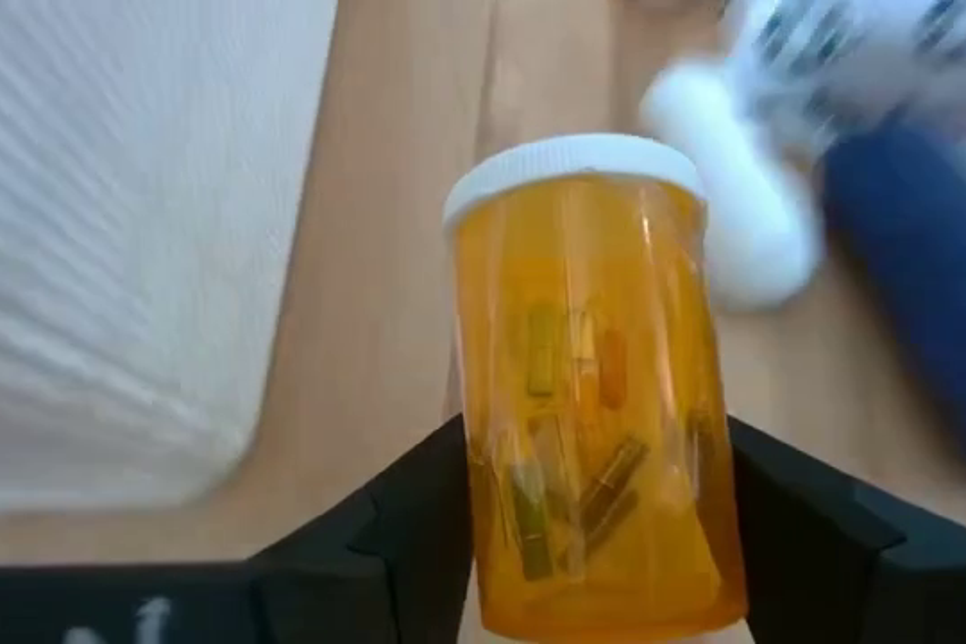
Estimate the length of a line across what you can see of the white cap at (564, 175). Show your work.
Physical span ≈ 3.9 cm
Opposite edges: (452, 188), (691, 162)
Span in pixels = sqrt((691 - 452)^2 + (188 - 162)^2) = 240 px
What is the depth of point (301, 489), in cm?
15.1
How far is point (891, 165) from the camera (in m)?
0.164
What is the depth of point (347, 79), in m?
0.210
